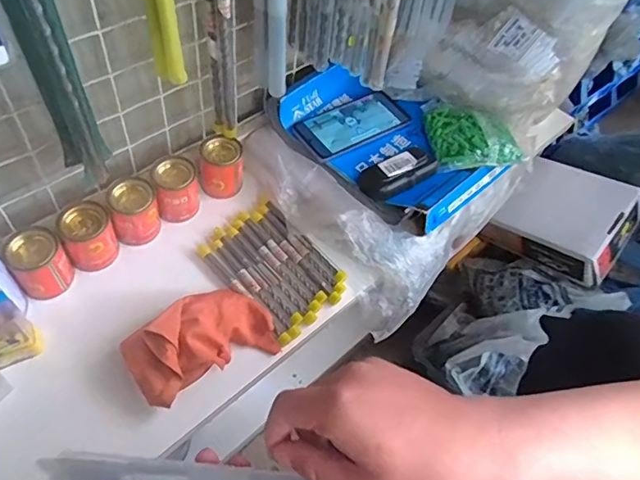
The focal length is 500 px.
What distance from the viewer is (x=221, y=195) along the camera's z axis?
66.7cm

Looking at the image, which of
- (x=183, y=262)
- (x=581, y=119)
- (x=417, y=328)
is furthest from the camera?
(x=581, y=119)

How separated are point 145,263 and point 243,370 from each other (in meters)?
0.175

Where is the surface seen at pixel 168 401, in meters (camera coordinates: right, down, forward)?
(-0.151, 0.160, 0.499)

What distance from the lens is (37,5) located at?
0.368 meters

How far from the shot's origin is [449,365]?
2.471 ft

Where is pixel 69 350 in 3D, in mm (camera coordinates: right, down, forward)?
(-278, 123, 550)

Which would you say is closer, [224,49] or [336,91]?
[224,49]

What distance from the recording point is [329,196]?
2.134 feet

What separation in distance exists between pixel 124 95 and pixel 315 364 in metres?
0.520

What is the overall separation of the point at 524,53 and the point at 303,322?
1.554 ft

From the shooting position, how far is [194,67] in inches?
23.31

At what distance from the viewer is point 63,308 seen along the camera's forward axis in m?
0.563

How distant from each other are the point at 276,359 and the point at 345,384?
0.883 feet

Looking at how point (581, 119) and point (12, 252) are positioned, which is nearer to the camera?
point (12, 252)

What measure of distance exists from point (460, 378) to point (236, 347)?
36.4cm

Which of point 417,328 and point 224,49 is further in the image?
point 417,328

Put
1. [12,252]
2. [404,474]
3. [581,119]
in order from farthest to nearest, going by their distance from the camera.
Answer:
[581,119], [12,252], [404,474]

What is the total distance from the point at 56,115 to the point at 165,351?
0.252 meters

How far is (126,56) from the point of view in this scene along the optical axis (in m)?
0.546

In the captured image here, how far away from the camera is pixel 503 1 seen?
72.0cm

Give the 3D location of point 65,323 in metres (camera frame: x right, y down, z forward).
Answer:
(-0.287, 0.094, 0.558)

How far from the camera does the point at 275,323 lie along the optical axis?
575 mm
